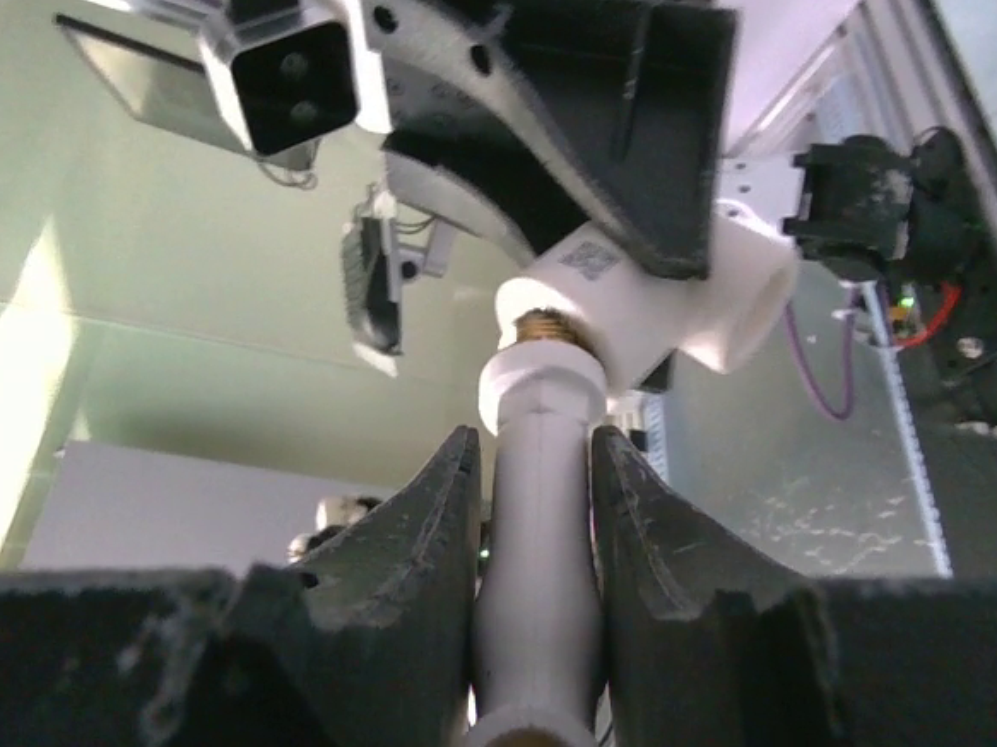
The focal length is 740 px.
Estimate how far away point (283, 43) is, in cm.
22.7
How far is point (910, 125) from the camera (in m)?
0.625
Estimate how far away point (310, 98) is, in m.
0.246
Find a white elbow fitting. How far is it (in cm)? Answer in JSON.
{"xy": [645, 317], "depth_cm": 15.7}
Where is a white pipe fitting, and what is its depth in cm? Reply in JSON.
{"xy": [539, 607], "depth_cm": 10.8}
